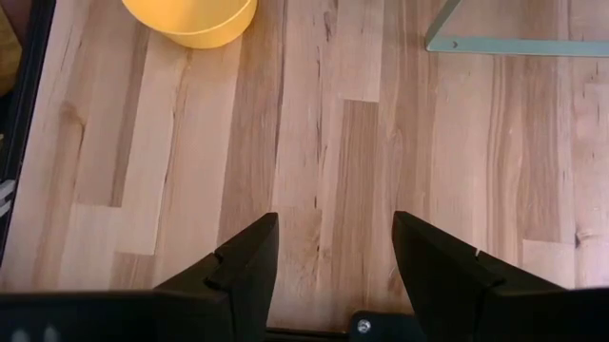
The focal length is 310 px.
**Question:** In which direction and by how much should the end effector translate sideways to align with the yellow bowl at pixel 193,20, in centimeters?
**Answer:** left by 12.0 centimeters

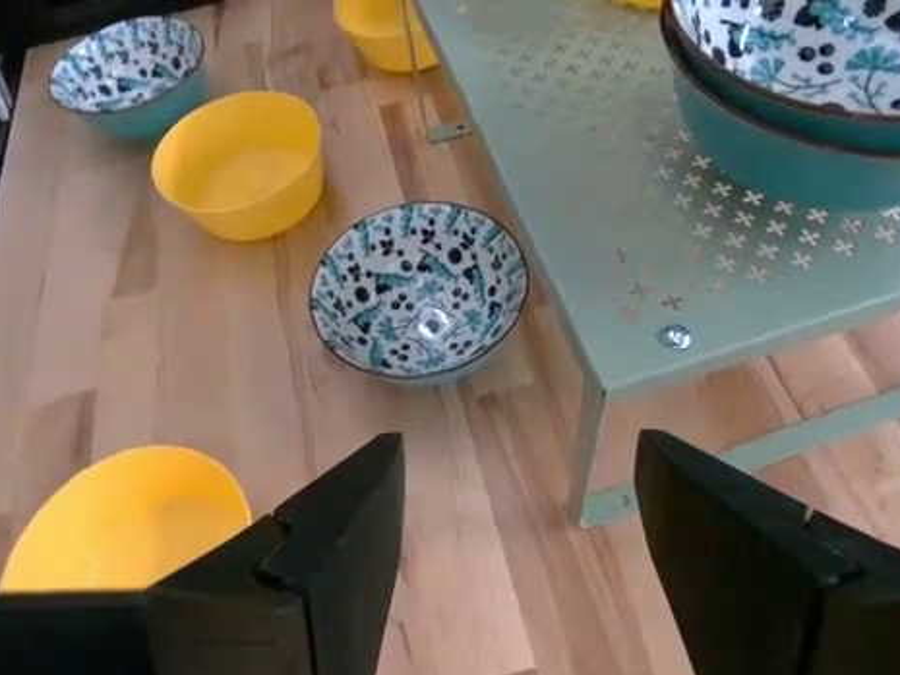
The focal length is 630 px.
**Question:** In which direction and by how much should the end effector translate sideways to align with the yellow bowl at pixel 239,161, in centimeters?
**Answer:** left by 18.7 centimeters

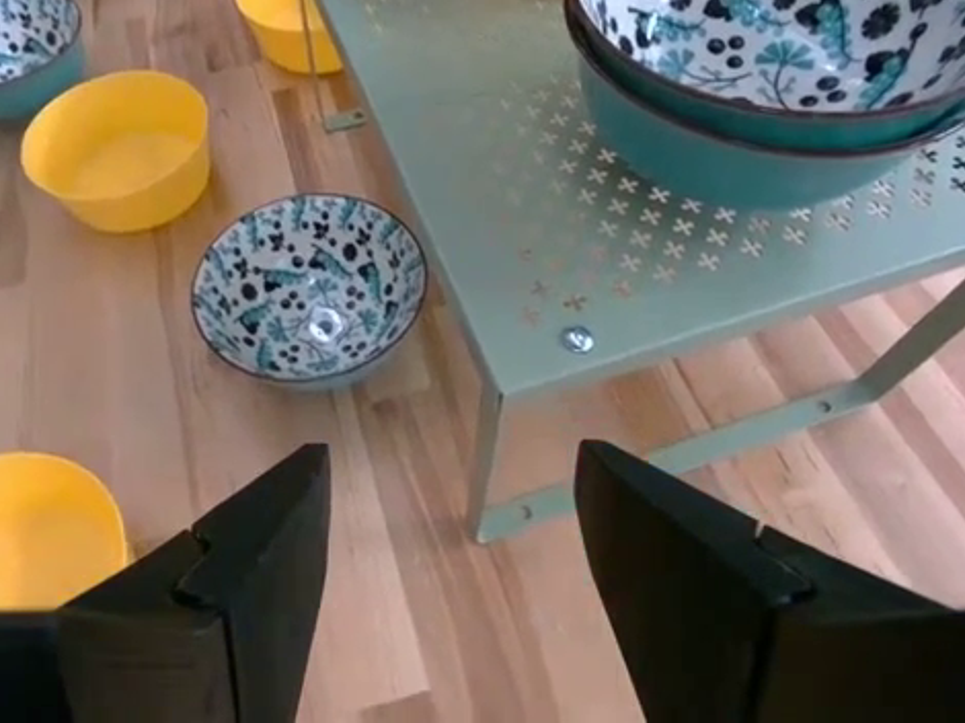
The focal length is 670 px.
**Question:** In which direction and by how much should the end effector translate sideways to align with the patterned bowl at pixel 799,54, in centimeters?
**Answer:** right by 12.6 centimeters

